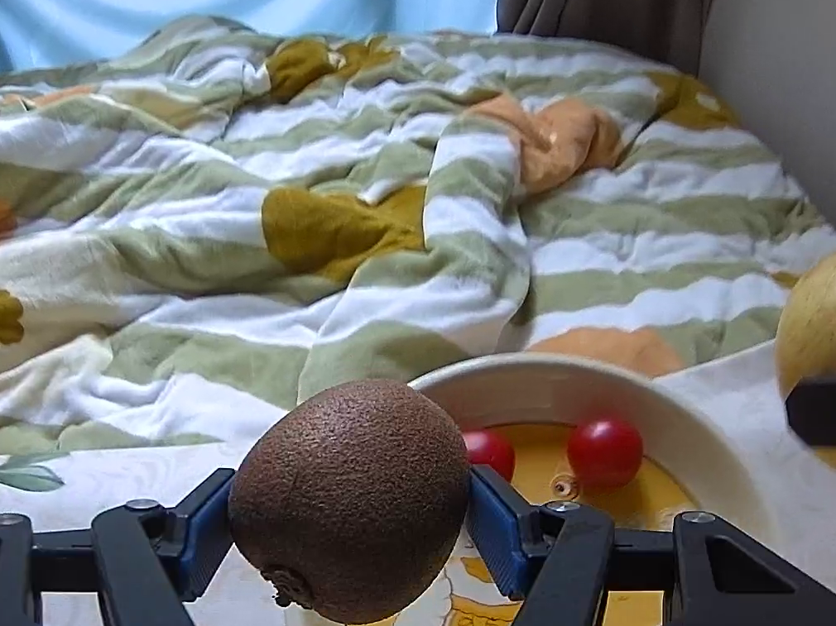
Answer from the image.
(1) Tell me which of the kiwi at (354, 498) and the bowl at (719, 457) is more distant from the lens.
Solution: The bowl, by depth.
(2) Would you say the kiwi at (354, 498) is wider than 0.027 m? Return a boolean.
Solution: True
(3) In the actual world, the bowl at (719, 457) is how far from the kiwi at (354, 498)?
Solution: Around 19.3 cm, point to point.
